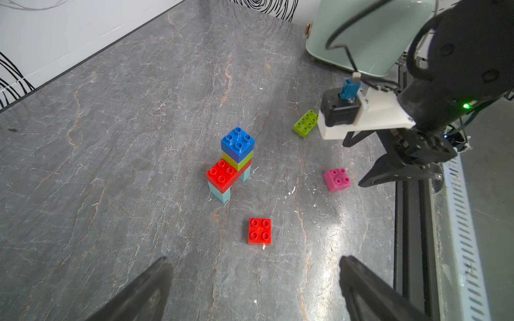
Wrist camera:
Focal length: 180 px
(1) What's the camera depth reading for the part-built giraffe at (232, 164)? Roughly is fine.
Solution: 25 centimetres.
(2) What's the camera depth reading for the pink brick at (336, 179)? Roughly is fine.
Solution: 30 centimetres.
(3) What's the camera depth reading for the loose red brick at (259, 230)? Roughly is fine.
Solution: 25 centimetres.
(4) What's the camera depth reading for the long lime brick at (305, 122)? Roughly is fine.
Solution: 38 centimetres.
(5) Tell me how wide the loose red brick at (259, 230) is. Roughly is fine.
Solution: 3 centimetres.
(6) Jaw opening for the pink brick at (336, 179)? Roughly is fine.
Solution: 4 centimetres.
